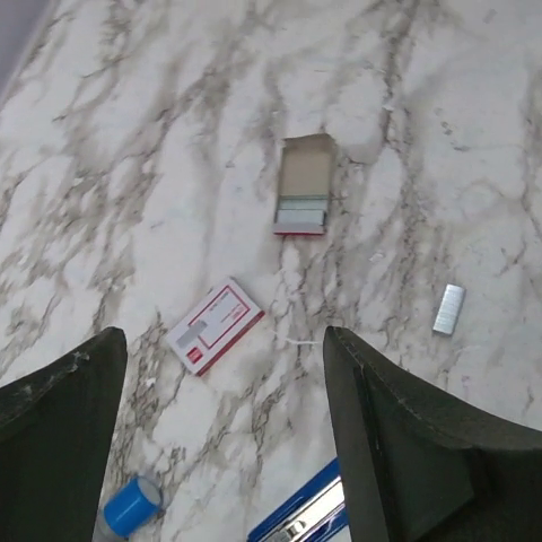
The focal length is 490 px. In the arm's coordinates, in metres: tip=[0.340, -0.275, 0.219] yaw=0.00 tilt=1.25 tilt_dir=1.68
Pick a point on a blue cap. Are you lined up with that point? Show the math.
Blue cap: pixel (134, 503)
Where the gripper would land, going straight down: (331, 404)
Offset right in the image ≈ -0.131 m
Offset up in the image ≈ -0.061 m
Image right, in the arm's axes = (cos(yaw), sin(yaw)) = (cos(0.00), sin(0.00)) = (1.000, 0.000)
Image up, in the arm's axes = (-sin(yaw), cos(yaw)) = (0.000, 1.000)
Move = offset right × image right + offset up × image up = -0.131 × (1.000, 0.000) + (-0.061) × (0.000, 1.000) = (-0.131, -0.061) m
New position = tip + move = (0.340, -0.275) + (-0.131, -0.061) = (0.209, -0.336) m
Distance to move = √((-0.131)² + (-0.061)²) = 0.145 m
Lined up (within 0.02 m)? 0.145 ≥ 0.02, so no
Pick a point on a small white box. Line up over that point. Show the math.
Small white box: pixel (224, 315)
Where the gripper would land, going straight down: (331, 404)
Offset right in the image ≈ -0.072 m
Offset up in the image ≈ 0.065 m
Image right, in the arm's axes = (cos(yaw), sin(yaw)) = (cos(0.00), sin(0.00)) = (1.000, 0.000)
Image up, in the arm's axes = (-sin(yaw), cos(yaw)) = (0.000, 1.000)
Move = offset right × image right + offset up × image up = -0.072 × (1.000, 0.000) + 0.065 × (0.000, 1.000) = (-0.072, 0.065) m
New position = tip + move = (0.340, -0.275) + (-0.072, 0.065) = (0.268, -0.210) m
Distance to move = √((-0.072)² + 0.065²) = 0.097 m
Lined up before the move (within 0.02 m)? 0.097 ≥ 0.02, so no
